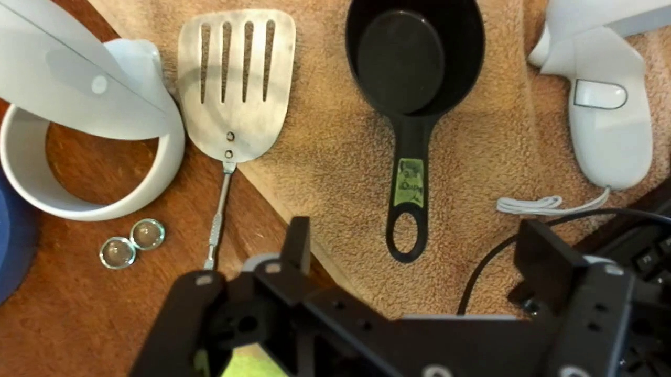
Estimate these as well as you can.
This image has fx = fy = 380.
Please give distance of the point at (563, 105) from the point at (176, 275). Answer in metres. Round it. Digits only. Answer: 0.27
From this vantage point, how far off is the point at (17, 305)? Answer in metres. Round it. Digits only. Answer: 0.22
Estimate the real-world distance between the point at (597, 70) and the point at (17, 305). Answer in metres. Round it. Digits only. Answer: 0.37
